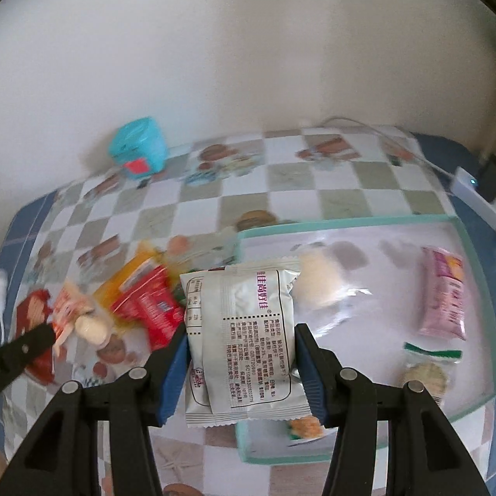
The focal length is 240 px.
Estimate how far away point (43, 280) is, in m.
0.34
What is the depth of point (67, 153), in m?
0.39
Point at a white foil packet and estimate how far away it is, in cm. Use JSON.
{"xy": [241, 377], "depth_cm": 9.7}
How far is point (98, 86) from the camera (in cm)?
27.6
